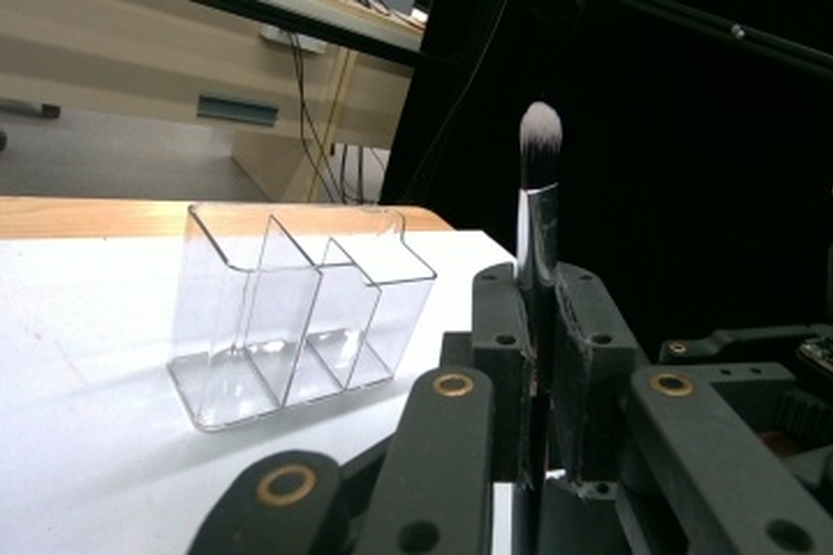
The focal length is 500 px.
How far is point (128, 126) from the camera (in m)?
1.848
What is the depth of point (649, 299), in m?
1.114
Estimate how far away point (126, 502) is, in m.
0.211
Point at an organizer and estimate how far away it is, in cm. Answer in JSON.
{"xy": [301, 297], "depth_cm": 24.3}
